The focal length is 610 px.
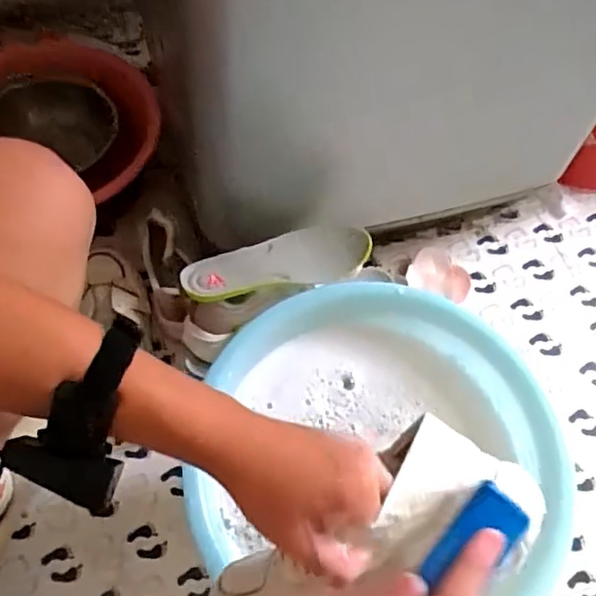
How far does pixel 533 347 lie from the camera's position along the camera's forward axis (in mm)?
937

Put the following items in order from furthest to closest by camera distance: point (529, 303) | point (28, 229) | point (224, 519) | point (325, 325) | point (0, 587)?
point (529, 303), point (0, 587), point (325, 325), point (224, 519), point (28, 229)

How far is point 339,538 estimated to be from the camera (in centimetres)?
37.4

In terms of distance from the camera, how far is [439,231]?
1.024m

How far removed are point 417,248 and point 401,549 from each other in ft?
2.230

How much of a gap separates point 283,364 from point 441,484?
0.924ft

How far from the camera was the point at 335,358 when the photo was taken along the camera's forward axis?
2.132 feet

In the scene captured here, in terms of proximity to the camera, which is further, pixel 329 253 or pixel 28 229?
pixel 329 253

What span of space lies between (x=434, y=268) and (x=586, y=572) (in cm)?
44.5

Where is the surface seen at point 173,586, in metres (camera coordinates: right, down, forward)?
(-0.149, 0.341, 0.743)

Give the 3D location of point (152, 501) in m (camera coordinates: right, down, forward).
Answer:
(-0.184, 0.255, 0.784)

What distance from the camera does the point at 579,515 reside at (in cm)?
82.1

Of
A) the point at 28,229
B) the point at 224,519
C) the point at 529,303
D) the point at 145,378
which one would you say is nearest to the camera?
the point at 145,378

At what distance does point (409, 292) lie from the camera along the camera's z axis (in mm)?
639

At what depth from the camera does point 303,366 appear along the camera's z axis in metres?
0.648

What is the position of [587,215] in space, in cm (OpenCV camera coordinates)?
(49.2, -14.3, 106.0)

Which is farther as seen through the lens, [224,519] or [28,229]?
[224,519]

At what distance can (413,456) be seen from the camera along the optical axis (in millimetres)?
406

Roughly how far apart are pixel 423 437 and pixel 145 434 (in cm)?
18.2

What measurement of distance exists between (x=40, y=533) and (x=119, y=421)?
0.494 m

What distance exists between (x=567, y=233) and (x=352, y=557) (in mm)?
829

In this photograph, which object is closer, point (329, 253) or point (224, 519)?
point (224, 519)

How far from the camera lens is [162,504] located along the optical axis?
78.5 centimetres
